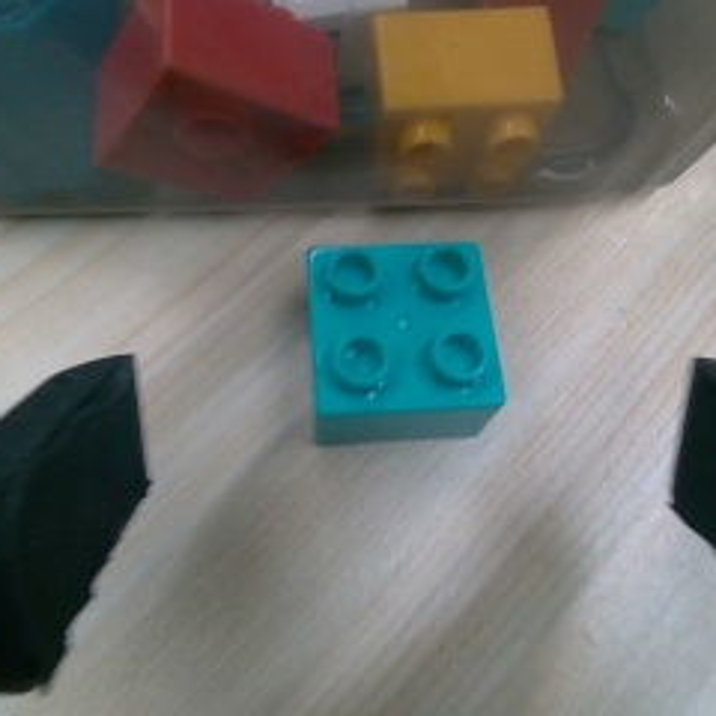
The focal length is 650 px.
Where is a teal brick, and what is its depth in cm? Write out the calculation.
Position in the image: (404, 341)
Edges: (401, 246), (411, 436)
Apparent size = √((411 − 401)² + (436 − 246)²) = 190 px
True size ≈ 3.4 cm
Distance from the camera = focal length × true size / apparent size = 650 × 3.4 / 190 = 11.6 cm
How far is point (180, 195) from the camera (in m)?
0.13
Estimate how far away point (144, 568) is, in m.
0.11
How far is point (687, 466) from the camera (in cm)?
9.0
